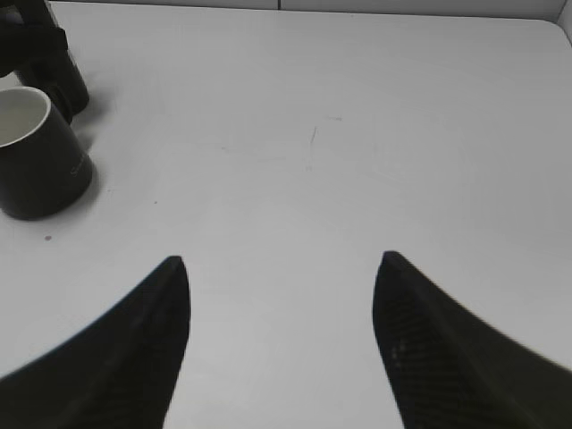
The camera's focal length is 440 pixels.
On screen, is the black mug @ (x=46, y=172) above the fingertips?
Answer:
yes
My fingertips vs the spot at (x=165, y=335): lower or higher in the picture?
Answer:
higher
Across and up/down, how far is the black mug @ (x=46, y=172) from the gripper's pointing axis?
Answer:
198 millimetres to the left; 63 millimetres down
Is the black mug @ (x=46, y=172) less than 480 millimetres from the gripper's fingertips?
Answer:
yes
